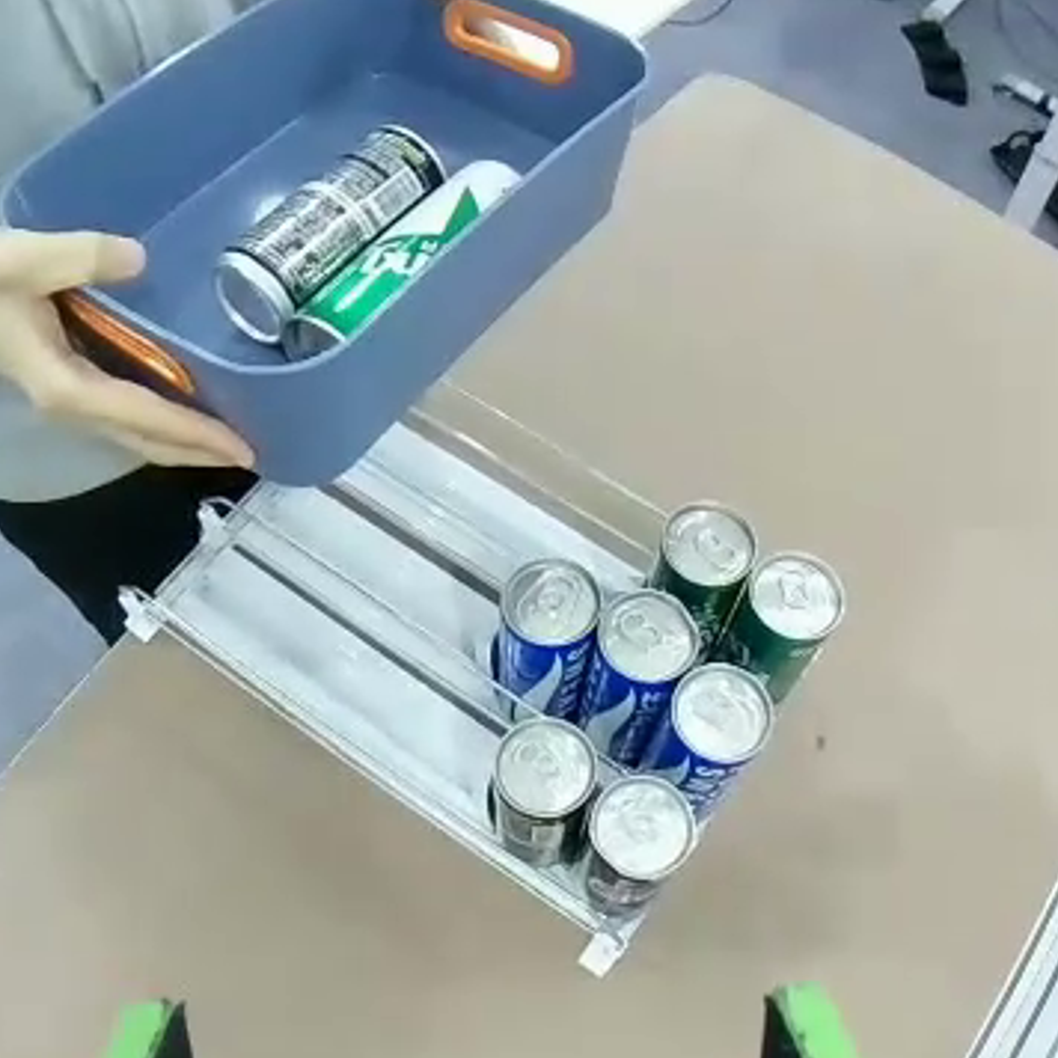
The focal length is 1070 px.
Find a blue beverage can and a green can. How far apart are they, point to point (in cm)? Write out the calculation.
Blue beverage can: at (643, 649), depth ≈ 53.1 cm
Green can: at (789, 610), depth ≈ 53.9 cm
Difference in the image plane ≈ 8.1 cm
Depth difference = 53.9 − 53.1 = 0.8 cm
Total distance = √(difference in the image plane² + depth difference²) = √(8.1² + 0.8²) = 8.1 cm
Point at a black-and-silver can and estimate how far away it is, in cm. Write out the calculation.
Position in the image: (539, 789)
Opposite edges: (491, 778), (585, 803)
Apparent span = √((585 − 491)² + (803 − 778)²) = 97 px
True span ≈ 4.8 cm
Depth = focal length × true span ÷ apparent span = 1070 × 4.8 ÷ 97 = 52.9 cm
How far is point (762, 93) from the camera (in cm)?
91.2
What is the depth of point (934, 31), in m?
2.200
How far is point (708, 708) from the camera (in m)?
0.518
